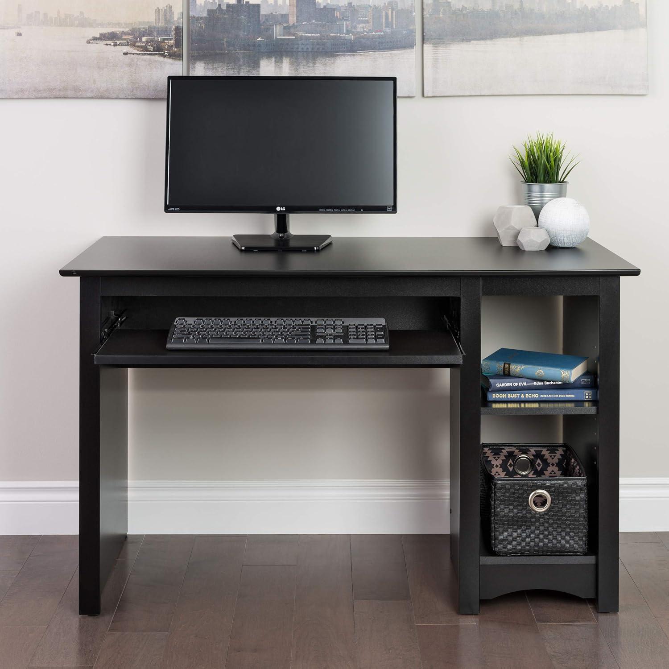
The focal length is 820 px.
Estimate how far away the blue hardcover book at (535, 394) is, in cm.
221.1
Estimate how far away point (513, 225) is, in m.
2.463
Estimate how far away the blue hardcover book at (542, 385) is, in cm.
222.1
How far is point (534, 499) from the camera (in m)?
2.266
